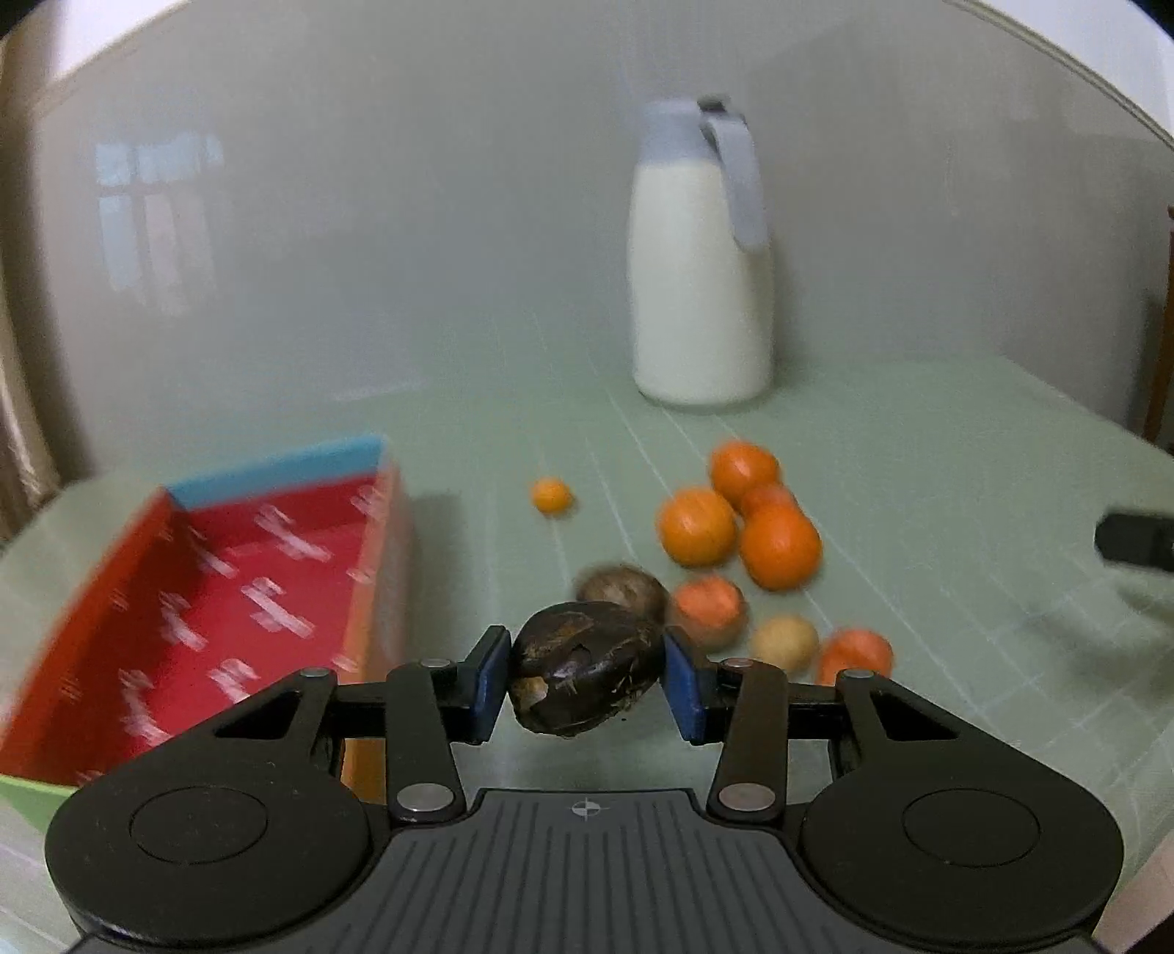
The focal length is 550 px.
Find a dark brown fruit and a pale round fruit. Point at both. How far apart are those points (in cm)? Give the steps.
Dark brown fruit: at (584, 665), depth ~ 12.1 cm
Pale round fruit: at (784, 643), depth ~ 19.6 cm
Offset across the image ~ 7.7 cm
Depth offset = 19.6 - 12.1 = 7.5 cm
Total distance = sqrt(offset across the image**2 + depth offset**2) = sqrt(7.7**2 + 7.5**2) = 10.7 cm
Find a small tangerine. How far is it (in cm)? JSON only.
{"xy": [551, 496], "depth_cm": 32.5}
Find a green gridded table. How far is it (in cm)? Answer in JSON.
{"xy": [918, 514], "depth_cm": 29.8}
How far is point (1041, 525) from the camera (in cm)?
27.0
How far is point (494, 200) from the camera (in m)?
0.47
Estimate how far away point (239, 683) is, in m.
0.21
